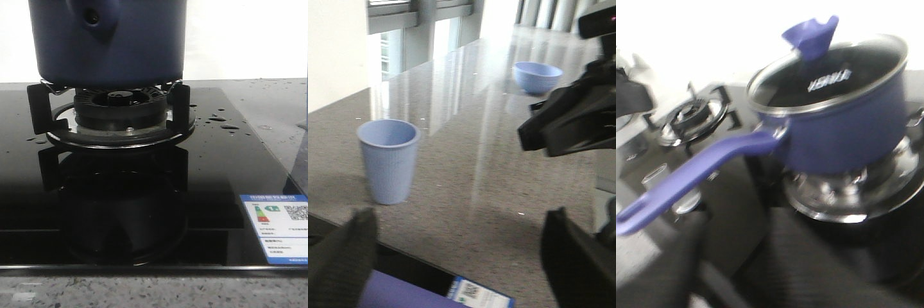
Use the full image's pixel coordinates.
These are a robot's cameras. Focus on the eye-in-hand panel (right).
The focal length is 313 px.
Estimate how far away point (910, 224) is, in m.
0.32
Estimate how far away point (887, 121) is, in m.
0.28
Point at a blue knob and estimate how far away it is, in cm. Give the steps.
Location: (812, 35)
Edges: (807, 20), (821, 56)
Apparent size = √((821 - 807)² + (56 - 20)²) = 39 px
Real size ≈ 3.7 cm
Depth = focal length × real size / apparent size = 313 × 3.7 / 39 = 29.7 cm
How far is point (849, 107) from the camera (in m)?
0.26
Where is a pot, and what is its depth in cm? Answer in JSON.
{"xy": [846, 122], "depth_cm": 26.6}
